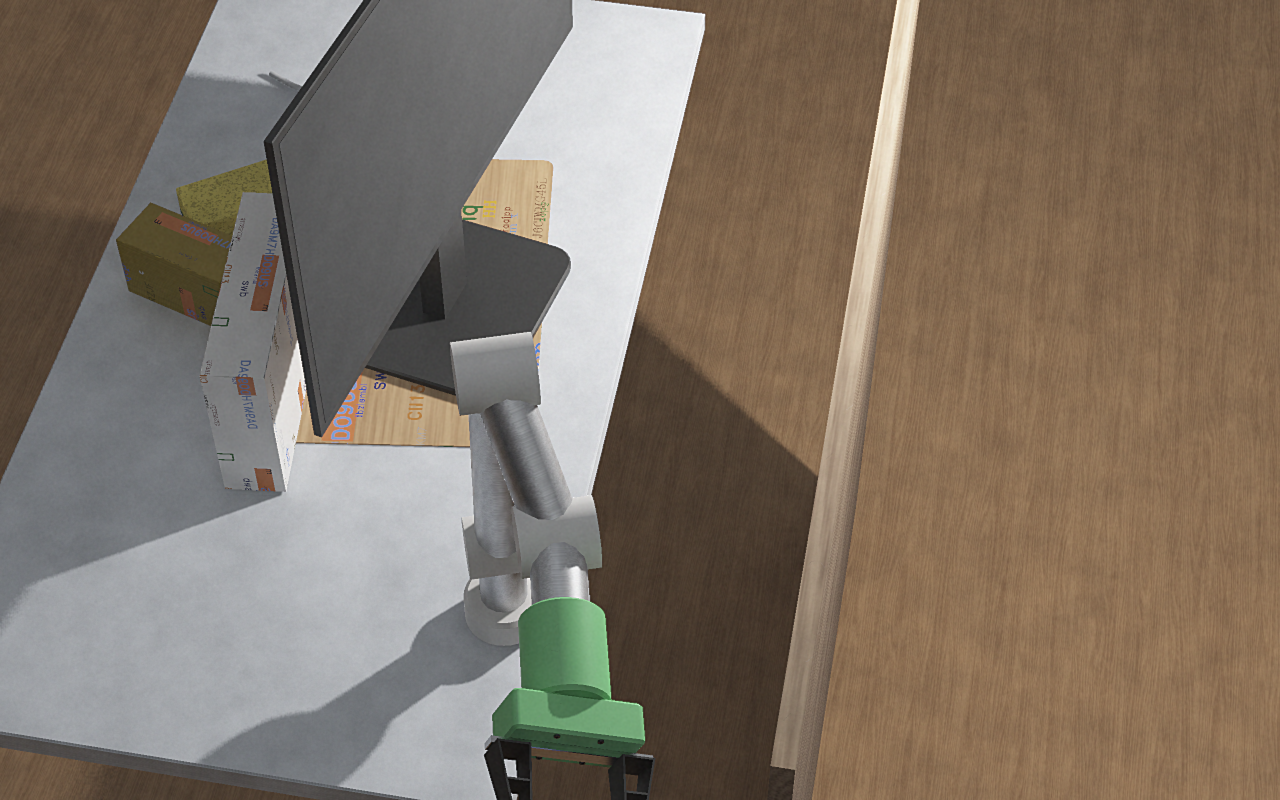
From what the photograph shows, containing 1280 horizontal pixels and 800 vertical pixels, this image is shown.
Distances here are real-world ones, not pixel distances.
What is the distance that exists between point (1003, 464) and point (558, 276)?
1.216 meters

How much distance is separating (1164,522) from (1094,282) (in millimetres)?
473

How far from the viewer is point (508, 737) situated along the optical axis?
163.0 cm

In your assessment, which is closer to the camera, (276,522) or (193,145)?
(276,522)

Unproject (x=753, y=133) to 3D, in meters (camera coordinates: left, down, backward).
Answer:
(-0.190, -0.447, -3.838)

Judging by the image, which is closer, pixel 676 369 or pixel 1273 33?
pixel 676 369

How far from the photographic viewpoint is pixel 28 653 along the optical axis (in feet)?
6.859

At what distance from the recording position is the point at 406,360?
229.9 centimetres

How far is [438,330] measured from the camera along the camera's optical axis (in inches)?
91.52

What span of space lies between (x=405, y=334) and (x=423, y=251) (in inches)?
6.26

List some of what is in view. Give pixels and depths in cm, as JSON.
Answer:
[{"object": "monitor", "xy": [405, 189], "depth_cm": 209.1}]

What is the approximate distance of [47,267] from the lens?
3.640 m

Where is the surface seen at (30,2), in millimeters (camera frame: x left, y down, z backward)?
(1076, -702, -4044)

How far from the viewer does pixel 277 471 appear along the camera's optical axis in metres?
2.181

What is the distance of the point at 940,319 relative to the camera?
3.574m

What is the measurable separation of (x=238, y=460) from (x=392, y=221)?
28.3cm

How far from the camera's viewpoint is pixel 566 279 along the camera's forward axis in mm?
2386
